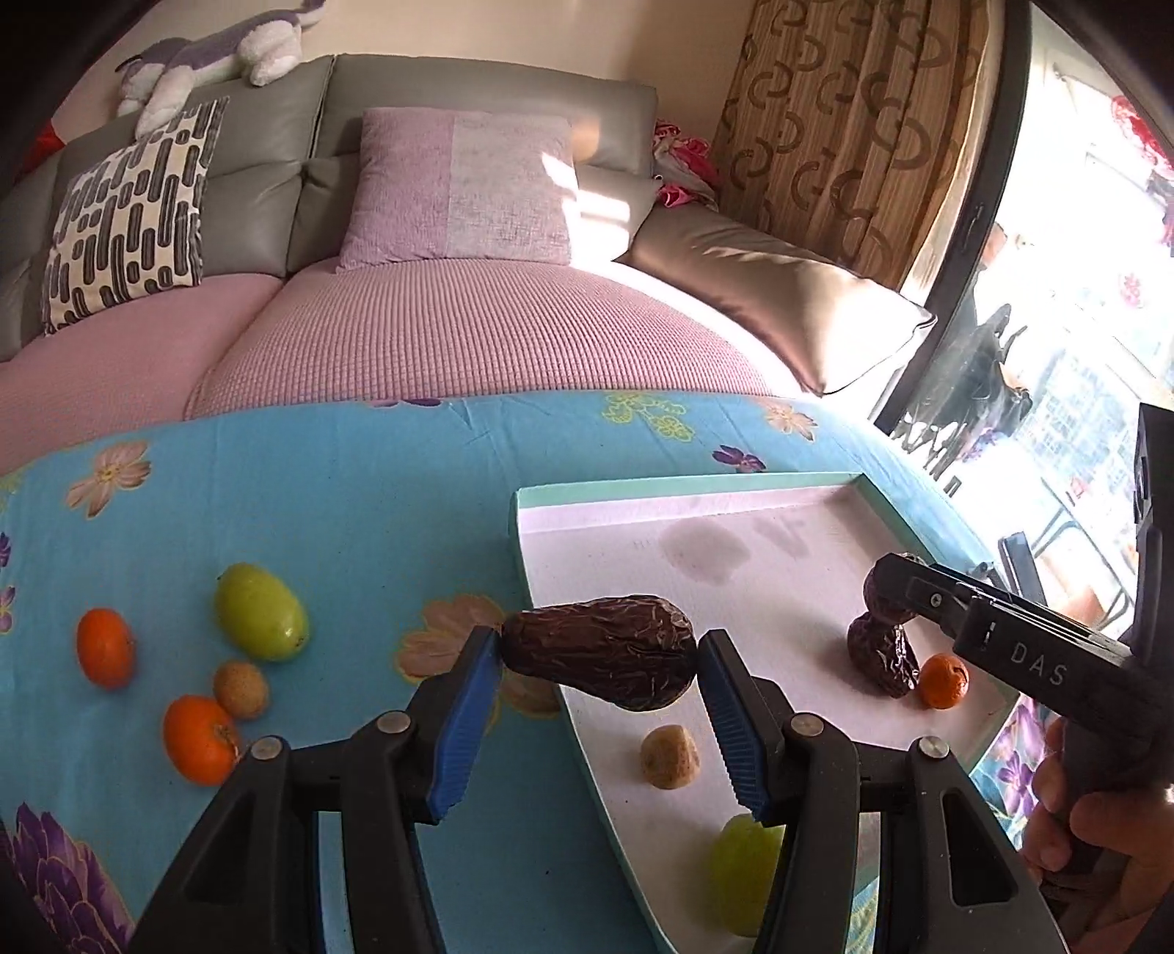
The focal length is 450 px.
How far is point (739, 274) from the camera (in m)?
0.67
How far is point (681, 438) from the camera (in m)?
0.35
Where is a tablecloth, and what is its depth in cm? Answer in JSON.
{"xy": [331, 507], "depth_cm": 22.4}
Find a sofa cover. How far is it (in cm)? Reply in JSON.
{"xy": [470, 338], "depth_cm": 40.0}
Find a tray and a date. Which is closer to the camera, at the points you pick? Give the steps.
Tray: at (734, 489), depth ≈ 28.5 cm
Date: at (600, 650), depth ≈ 11.4 cm
Compare the depths: 11.4 < 28.5
Closer to the camera: date
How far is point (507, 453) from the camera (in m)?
0.29
